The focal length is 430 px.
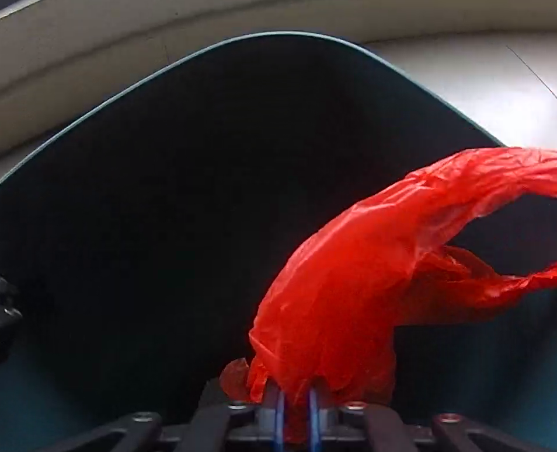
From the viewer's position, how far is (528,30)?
72.3 centimetres

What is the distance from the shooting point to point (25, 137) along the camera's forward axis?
57.9 centimetres

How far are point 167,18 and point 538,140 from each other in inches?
21.75

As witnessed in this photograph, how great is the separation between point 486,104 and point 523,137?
0.253 ft

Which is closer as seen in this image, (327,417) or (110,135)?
(327,417)

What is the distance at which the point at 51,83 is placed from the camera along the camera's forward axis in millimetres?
540

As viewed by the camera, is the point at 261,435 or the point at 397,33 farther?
the point at 397,33

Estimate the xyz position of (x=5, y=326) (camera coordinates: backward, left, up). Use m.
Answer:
(-0.135, 0.102, -0.034)

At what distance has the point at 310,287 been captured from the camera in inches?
4.70

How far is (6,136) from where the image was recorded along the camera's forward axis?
1.847 feet

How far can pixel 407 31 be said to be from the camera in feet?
2.207

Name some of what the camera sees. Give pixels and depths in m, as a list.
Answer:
- bin (16, 214): 0.161 m
- crumpled red plastic bag (366, 295): 0.117 m

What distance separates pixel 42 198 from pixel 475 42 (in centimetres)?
75.1

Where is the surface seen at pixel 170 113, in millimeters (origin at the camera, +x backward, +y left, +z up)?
(-176, 45, 48)

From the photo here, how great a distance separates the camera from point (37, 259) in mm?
179

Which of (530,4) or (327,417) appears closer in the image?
(327,417)

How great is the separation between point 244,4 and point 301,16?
8.9cm

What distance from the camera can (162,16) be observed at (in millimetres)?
539
